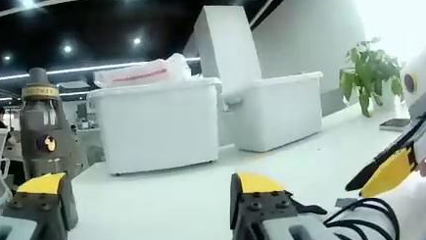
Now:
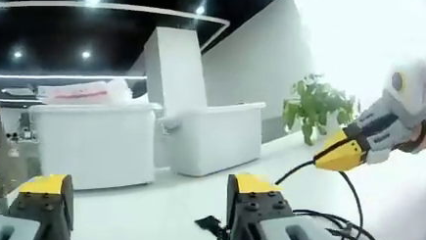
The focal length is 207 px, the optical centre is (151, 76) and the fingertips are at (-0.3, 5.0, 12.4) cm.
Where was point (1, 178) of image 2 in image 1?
[64, 162]
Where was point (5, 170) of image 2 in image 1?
[68, 153]
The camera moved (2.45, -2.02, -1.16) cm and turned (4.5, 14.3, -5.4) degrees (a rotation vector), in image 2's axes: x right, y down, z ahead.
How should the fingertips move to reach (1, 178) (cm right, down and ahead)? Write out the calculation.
Match in image 1: (64, 162)
Lens distortion: too large to triangulate
Depth by eye ≈ 21.6 cm
Right of the camera ≈ -22.0 cm
Down from the camera ≈ 15.1 cm
Offset = (right, down, depth) − fingertips = (-22.0, 15.1, 21.6) − (-0.3, 5.0, 12.4) = (-21.7, 10.1, 9.2) cm
Between the fingers? no
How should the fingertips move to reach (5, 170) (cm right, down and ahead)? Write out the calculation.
Match in image 1: (68, 153)
Lens distortion: too large to triangulate
Depth by eye ≈ 23.4 cm
Right of the camera ≈ -22.4 cm
Down from the camera ≈ 14.6 cm
Offset = (right, down, depth) − fingertips = (-22.4, 14.6, 23.4) − (-0.3, 5.0, 12.4) = (-22.1, 9.6, 11.0) cm
Between the fingers? no
